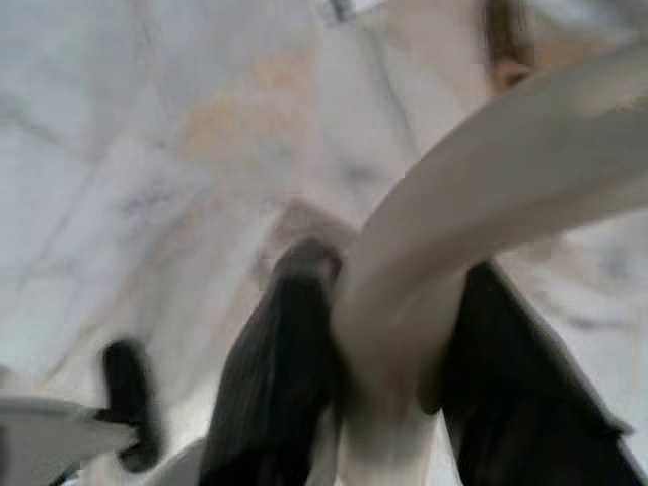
1. Tell me how far into the scene the surface at (438,408) sits, measured from the camera. Report lengths in centimeters. No need to be exact.
7cm
2. distance camera the surface at (510,154)
Report lengths in centimeters. No need to be exact.
7cm
3. Which of the surface at (569,199) and the surface at (410,64) is at the front, depth-wise?
the surface at (569,199)
4. Let me know the depth of the surface at (258,65). Report lengths in centimeters. No need to be exact.
69cm
5. So how far away from us is the surface at (139,63) in this picture in centimeters? No need to be exact.
71cm
